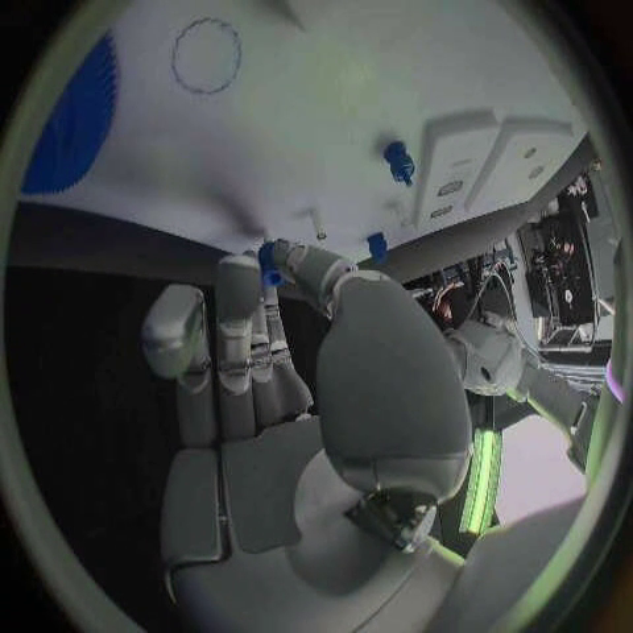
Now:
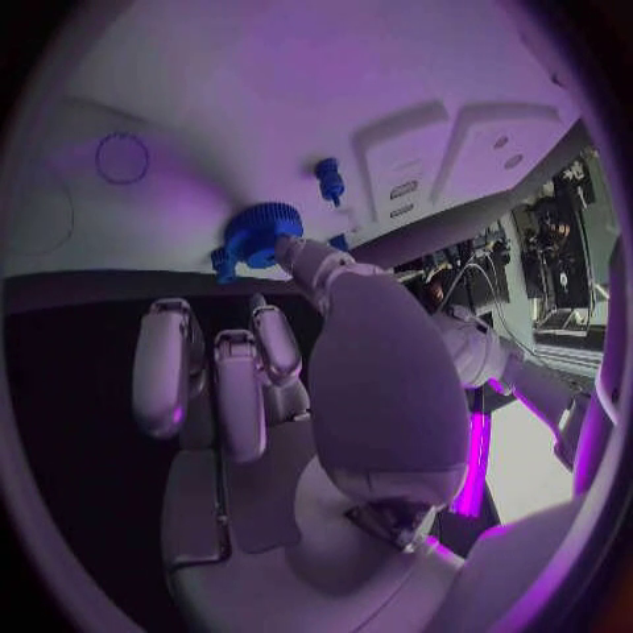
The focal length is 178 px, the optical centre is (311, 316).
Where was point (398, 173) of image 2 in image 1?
[451, 170]
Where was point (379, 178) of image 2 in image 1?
[436, 172]
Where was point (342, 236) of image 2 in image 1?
[381, 235]
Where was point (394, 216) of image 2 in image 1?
[434, 217]
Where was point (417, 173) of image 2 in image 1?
[465, 173]
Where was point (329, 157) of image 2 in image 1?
[399, 141]
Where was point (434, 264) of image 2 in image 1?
[443, 282]
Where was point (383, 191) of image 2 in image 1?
[433, 188]
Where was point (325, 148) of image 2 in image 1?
[401, 129]
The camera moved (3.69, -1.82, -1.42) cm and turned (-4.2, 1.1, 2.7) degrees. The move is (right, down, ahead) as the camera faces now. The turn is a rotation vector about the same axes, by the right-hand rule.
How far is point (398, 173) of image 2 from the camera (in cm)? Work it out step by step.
Same point in image 1: (451, 170)
Lens distortion: too large to triangulate
Depth ~ 9.8 cm
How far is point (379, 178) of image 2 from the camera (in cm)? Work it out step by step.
Same point in image 1: (436, 172)
Lens distortion: too large to triangulate
Depth ~ 10.1 cm
